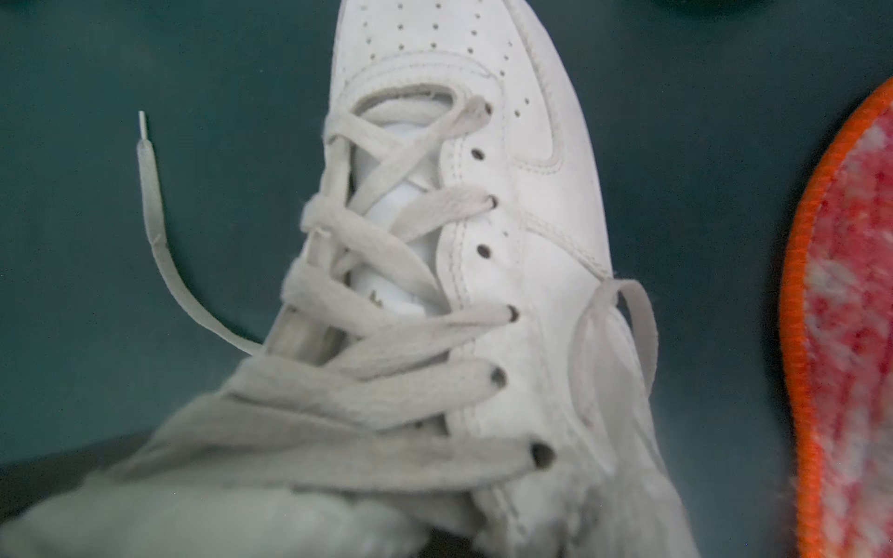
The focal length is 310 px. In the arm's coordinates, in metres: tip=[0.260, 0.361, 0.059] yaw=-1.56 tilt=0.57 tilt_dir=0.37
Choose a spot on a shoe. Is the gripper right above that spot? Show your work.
Shoe: at (479, 332)
Where the gripper would land: (487, 400)
Offset right in the image ~ 0.008 m, ignoring height (the point only appears left of the landing spot because of the viewpoint)
Offset up in the image ~ 0.038 m
Image right, in the arm's axes = (cos(yaw), sin(yaw)) = (cos(-1.56), sin(-1.56)) = (0.011, -1.000)
Image up, in the arm's axes = (-sin(yaw), cos(yaw)) = (1.000, 0.011)
Move = offset right * image right + offset up * image up = 0.008 * (0.011, -1.000) + 0.038 * (1.000, 0.011) = (0.038, -0.008) m
Target = tip + move = (0.260, 0.361) + (0.038, -0.008) = (0.298, 0.353) m
Length of the move = sqrt(0.038**2 + (-0.008)**2) = 0.039 m
Lined up (within 0.02 m)? 0.039 >= 0.02, so no
